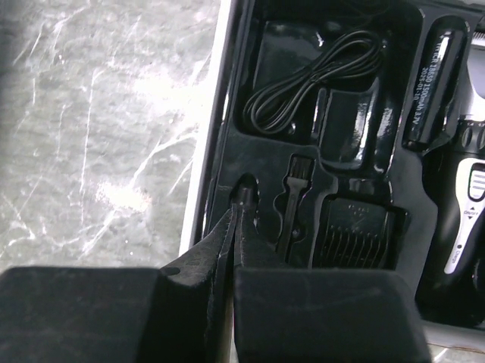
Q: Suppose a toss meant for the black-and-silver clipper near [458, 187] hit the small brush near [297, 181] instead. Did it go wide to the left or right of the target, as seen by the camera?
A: left
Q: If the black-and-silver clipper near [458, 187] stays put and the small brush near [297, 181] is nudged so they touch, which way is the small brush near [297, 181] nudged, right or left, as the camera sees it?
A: right
